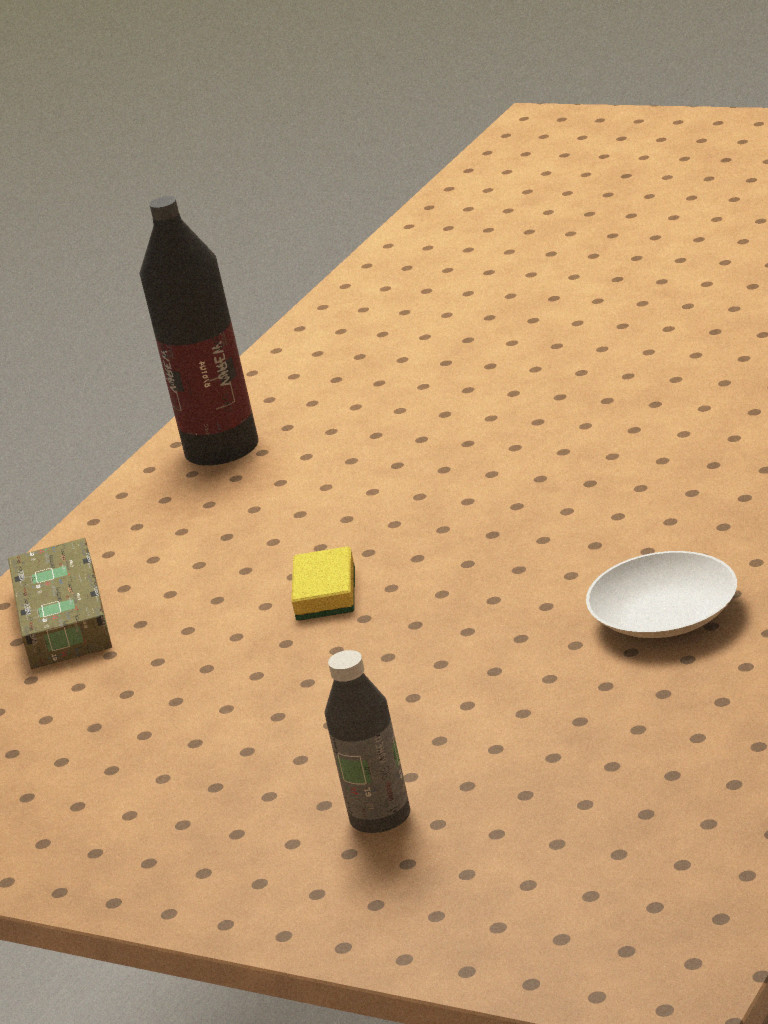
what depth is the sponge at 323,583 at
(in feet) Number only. 9.3
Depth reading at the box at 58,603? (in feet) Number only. 9.4
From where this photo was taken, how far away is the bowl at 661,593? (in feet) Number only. 9.0
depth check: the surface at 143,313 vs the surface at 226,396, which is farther surface at 143,313
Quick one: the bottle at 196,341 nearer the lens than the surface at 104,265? yes
